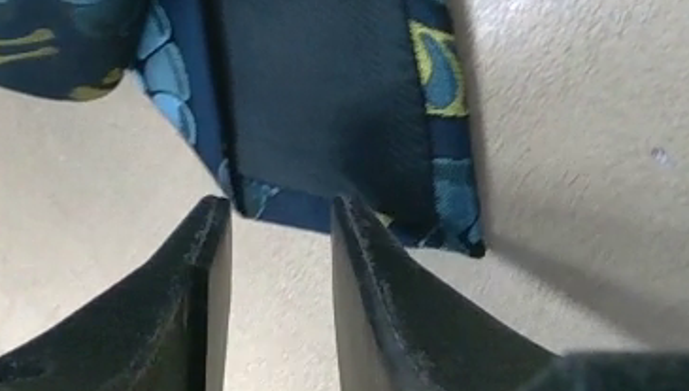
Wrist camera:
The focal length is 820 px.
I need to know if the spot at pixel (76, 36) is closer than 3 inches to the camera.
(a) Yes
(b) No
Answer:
b
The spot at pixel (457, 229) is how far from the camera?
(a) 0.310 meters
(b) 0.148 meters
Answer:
b
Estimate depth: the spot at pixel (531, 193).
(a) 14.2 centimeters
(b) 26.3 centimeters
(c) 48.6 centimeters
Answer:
a
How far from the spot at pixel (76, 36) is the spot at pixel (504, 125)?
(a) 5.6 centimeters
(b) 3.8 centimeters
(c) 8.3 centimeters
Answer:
c
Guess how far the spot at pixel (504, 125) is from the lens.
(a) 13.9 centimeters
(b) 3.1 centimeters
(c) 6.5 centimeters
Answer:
a
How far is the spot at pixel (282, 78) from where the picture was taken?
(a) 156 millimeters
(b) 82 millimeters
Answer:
a
